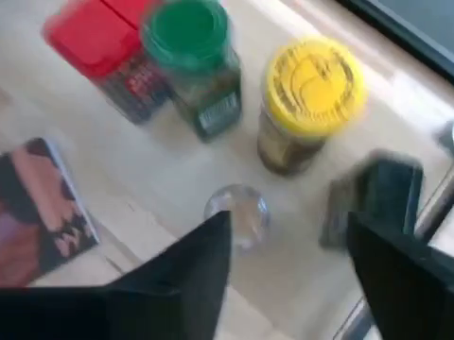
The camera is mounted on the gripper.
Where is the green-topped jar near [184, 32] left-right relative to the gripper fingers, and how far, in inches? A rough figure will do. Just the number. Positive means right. -2
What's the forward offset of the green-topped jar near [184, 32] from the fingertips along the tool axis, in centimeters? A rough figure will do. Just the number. 6
